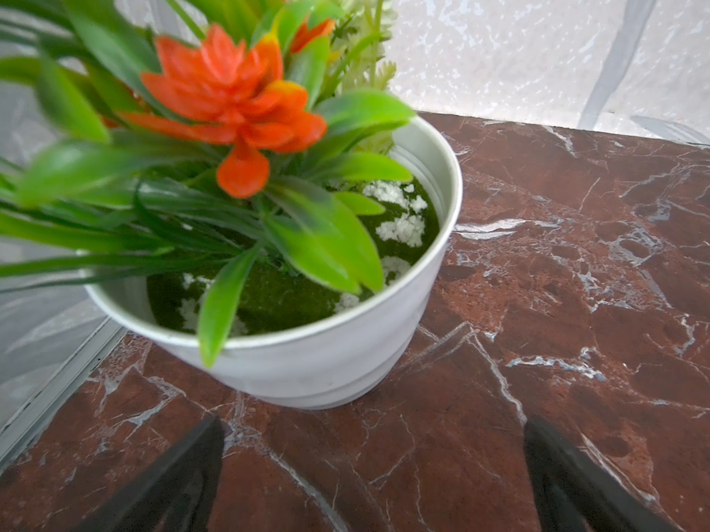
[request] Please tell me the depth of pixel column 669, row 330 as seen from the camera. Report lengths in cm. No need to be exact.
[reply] Pixel column 669, row 330 sits about 18 centimetres away.
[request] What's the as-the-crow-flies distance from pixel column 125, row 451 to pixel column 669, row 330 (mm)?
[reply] It comes to 332 millimetres.
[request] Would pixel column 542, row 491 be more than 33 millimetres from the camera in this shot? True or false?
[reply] True
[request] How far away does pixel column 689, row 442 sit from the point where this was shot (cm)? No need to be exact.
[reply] Somewhere near 14 centimetres.
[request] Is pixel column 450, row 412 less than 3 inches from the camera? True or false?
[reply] False
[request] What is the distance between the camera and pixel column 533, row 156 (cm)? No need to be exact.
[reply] The depth is 30 centimetres.
